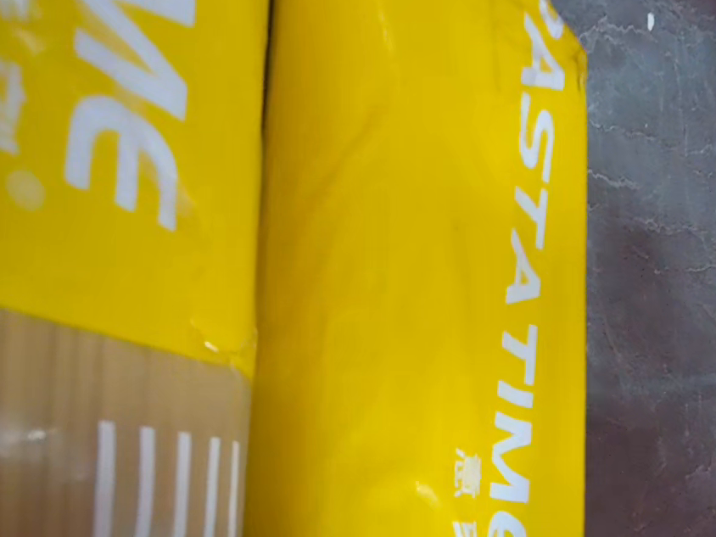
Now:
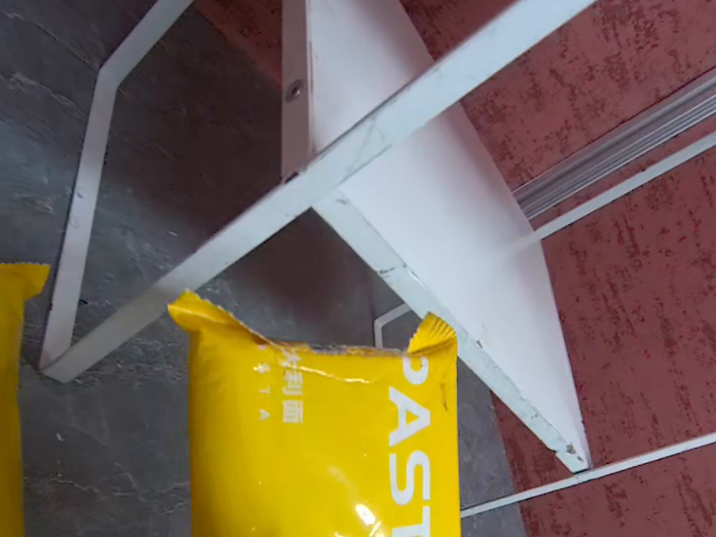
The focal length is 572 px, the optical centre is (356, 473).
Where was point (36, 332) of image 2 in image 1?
out of view
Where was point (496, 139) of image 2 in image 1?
out of view
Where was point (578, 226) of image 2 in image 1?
out of view
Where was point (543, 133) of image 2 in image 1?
out of view
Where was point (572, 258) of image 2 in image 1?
out of view
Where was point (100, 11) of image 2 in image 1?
out of view
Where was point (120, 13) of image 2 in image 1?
out of view
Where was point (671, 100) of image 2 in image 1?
out of view
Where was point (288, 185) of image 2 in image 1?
out of view
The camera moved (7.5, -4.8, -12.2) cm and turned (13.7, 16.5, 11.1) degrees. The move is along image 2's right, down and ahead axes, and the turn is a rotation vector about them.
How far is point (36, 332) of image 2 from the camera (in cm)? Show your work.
Same point in image 1: out of view, so can't triangulate
Depth ≈ 26.4 cm
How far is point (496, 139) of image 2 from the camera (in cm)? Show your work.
Same point in image 1: out of view, so can't triangulate
Depth ≈ 70.6 cm
